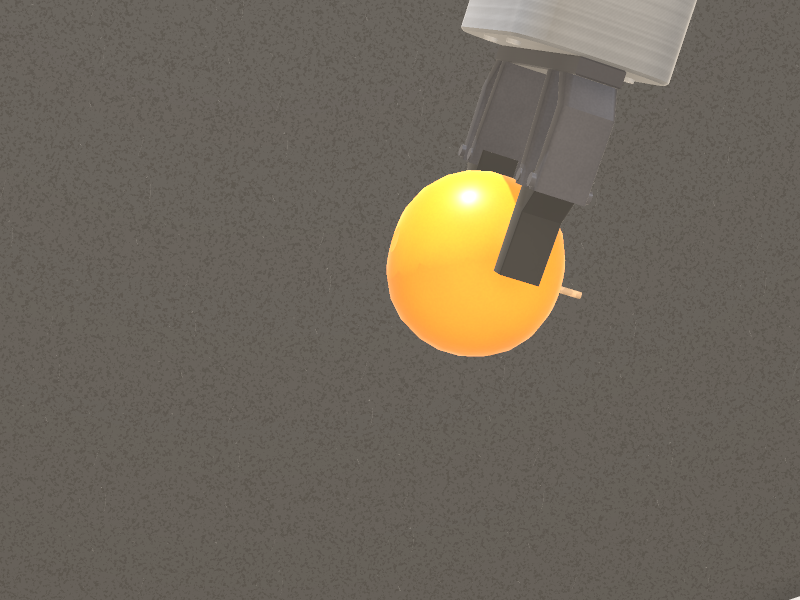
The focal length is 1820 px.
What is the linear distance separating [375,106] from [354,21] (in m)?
0.133

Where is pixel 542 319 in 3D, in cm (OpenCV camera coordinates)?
(4.9, 0.7, 62.2)

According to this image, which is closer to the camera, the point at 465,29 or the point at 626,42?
the point at 626,42

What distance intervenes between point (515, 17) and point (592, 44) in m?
0.028

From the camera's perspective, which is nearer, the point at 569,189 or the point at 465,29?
the point at 569,189

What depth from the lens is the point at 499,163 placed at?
2.174 feet

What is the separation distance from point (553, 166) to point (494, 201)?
1.57 inches

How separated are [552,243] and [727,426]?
7.877 ft

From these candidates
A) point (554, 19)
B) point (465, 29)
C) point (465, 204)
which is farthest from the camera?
point (465, 29)

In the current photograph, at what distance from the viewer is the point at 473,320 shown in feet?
1.997

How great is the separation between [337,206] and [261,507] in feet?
1.612

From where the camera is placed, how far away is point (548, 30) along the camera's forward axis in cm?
57.2

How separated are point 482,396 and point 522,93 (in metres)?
2.244

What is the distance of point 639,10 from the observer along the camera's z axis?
0.573 metres

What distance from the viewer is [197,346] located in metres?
2.831

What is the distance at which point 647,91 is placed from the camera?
2841mm

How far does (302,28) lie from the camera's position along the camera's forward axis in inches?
109.22

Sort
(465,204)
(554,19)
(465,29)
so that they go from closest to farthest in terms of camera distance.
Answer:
(554,19) < (465,204) < (465,29)

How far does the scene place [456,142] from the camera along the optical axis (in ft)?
9.264

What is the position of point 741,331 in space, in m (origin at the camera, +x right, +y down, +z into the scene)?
(0.546, 0.050, 2.914)

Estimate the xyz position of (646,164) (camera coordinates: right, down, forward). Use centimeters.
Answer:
(38.6, -21.2, 285.8)

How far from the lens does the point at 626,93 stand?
2.839 meters

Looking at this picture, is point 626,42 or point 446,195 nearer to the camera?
point 626,42
